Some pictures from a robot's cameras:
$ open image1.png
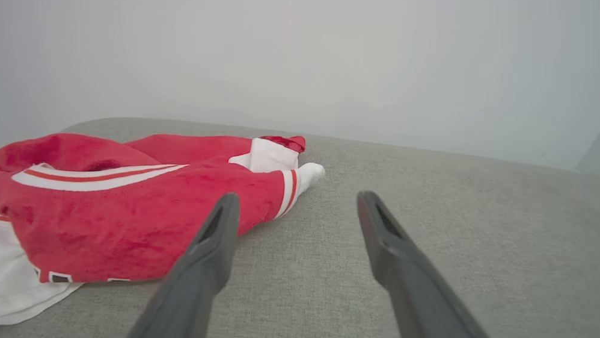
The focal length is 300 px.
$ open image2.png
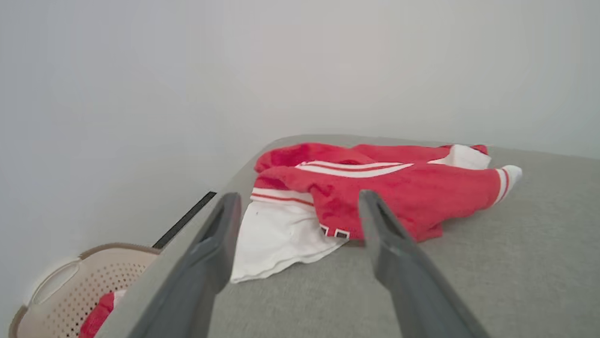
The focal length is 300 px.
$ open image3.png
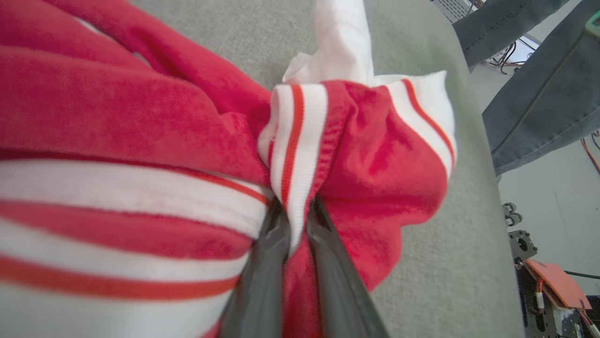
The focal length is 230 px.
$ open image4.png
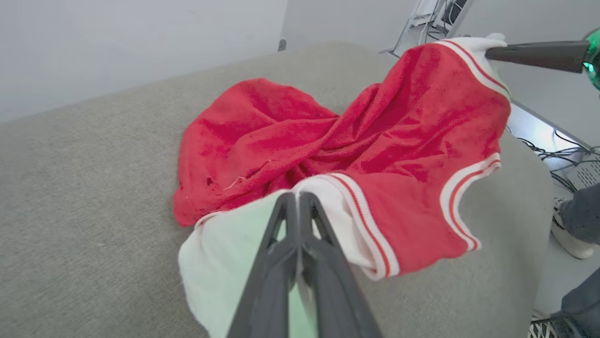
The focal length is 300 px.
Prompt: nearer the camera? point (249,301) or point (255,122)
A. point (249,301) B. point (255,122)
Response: A

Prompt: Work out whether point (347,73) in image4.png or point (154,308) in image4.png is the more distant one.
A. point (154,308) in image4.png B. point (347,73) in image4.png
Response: B

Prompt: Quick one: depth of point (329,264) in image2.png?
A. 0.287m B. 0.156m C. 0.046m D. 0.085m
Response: A

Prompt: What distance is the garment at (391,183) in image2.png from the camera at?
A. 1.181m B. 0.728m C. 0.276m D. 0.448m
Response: C

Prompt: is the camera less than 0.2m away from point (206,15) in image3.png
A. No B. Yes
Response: B

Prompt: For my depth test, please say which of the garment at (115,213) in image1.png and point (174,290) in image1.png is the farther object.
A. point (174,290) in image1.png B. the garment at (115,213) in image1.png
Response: B

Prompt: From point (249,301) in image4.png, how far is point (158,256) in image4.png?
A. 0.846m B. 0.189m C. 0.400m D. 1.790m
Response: B

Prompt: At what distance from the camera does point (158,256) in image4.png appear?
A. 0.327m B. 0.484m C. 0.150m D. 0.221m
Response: D

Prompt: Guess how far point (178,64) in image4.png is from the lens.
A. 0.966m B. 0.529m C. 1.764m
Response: B

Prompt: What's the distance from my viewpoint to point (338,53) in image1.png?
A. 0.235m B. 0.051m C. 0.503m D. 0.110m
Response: C

